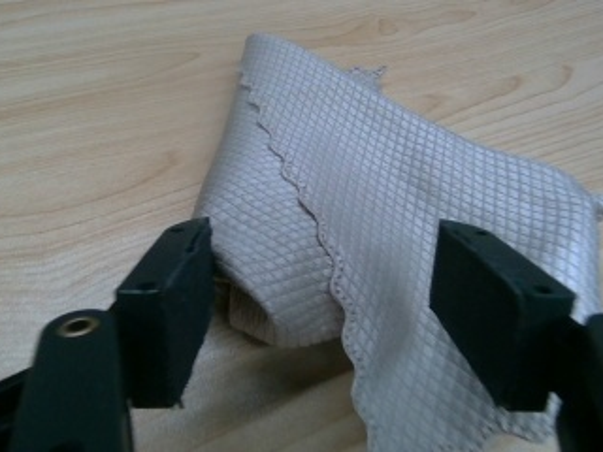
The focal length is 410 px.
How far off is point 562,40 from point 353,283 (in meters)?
0.223

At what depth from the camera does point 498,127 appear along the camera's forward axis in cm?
19.4

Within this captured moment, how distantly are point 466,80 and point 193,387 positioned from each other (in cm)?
19.0

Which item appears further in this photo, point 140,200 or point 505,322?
point 140,200

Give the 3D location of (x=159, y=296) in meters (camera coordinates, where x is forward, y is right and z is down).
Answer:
(0.066, -0.024, 0.012)

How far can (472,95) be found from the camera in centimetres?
20.5

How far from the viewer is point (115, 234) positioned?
14.5cm

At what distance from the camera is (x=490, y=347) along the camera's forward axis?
7.5 centimetres

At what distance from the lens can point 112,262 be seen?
13.9 cm

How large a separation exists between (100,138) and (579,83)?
23.6 cm

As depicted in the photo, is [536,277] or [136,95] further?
[136,95]

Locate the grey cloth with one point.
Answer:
(411, 198)

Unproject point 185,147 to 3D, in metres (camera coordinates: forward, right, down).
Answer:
(0.169, -0.049, -0.033)

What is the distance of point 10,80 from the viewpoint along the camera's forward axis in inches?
7.07

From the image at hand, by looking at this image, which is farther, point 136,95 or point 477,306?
point 136,95

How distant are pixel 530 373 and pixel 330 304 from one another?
4.8 centimetres

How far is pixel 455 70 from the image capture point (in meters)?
0.214

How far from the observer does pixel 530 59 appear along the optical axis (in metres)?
0.225
